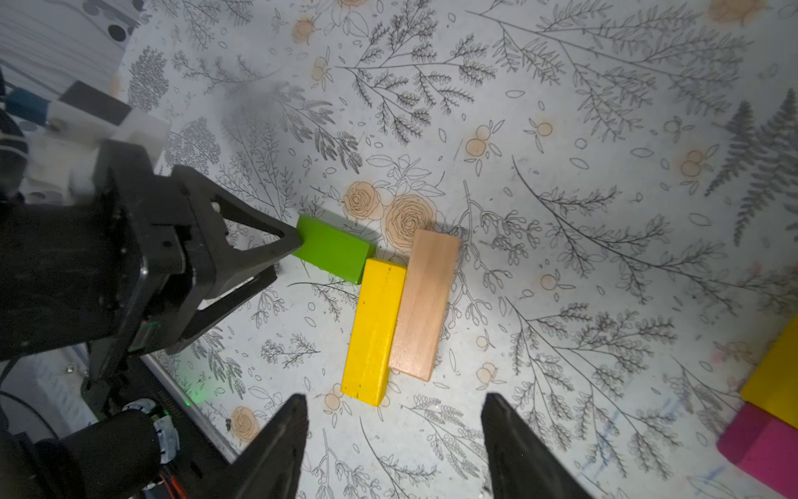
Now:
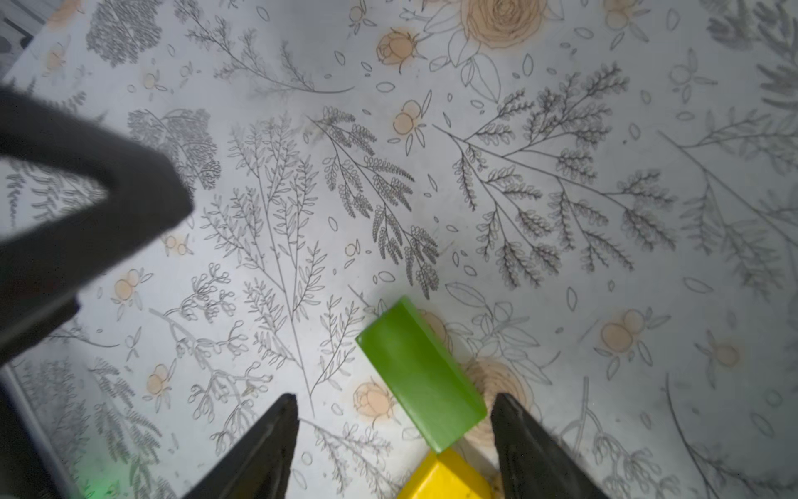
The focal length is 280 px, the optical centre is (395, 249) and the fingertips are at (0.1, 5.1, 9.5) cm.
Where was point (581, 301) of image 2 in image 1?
[448, 134]
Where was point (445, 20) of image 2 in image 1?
[326, 2]
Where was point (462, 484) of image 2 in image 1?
[385, 264]
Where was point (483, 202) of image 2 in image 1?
[375, 99]
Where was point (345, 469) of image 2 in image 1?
[336, 303]
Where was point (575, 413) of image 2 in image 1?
[464, 206]
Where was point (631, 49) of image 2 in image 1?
out of view
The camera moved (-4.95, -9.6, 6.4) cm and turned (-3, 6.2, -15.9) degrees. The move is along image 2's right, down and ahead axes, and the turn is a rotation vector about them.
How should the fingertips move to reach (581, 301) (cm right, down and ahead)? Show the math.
Match in image 1: (448, 134)
Lens distortion: small, but non-square pixels can throw off triangulation
Estimated depth ≈ 12.9 cm
Right of the camera ≈ 8.6 cm
Down from the camera ≈ 2.2 cm
Offset = (right, down, depth) − fingertips = (8.6, 2.2, 12.9) − (0.1, 5.1, 9.5) = (8.5, -2.9, 3.4) cm
Would closing now pinch that exact spot? no
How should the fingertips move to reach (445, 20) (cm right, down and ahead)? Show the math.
Match in image 1: (326, 2)
Lens distortion: small, but non-square pixels can throw off triangulation
Estimated depth ≈ 14.3 cm
Right of the camera ≈ 2.6 cm
Down from the camera ≈ -10.9 cm
Offset = (right, down, depth) − fingertips = (2.6, -10.9, 14.3) − (0.1, 5.1, 9.5) = (2.5, -16.0, 4.8) cm
Would closing now pinch that exact spot? no
